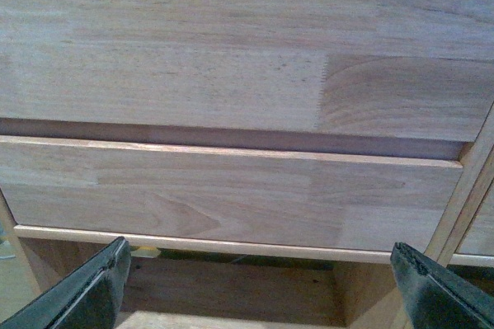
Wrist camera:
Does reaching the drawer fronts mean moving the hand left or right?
Left
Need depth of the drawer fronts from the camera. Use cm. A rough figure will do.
39 centimeters
